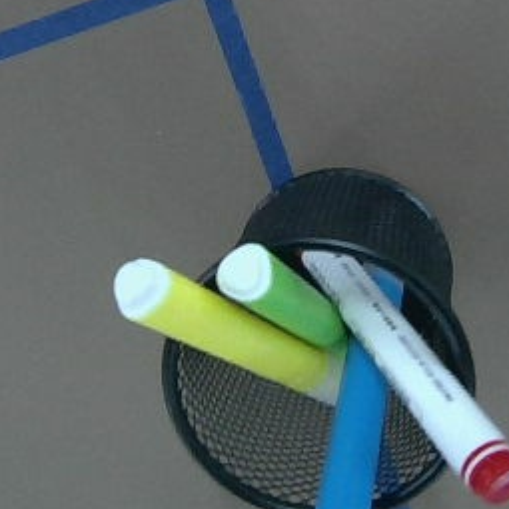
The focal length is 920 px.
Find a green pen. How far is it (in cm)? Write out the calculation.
Location: (256, 280)
Edges: (270, 319), (298, 276)
Span in pixels = sqrt((298 - 270)^2 + (319 - 276)^2) = 51 px
Actual span: about 1.4 cm
Depth = focal length * actual span / span in pixels = 920 * 1.4 / 51 = 25.3 cm
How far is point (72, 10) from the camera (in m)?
0.345
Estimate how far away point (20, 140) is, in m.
0.359
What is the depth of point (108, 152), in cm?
35.6
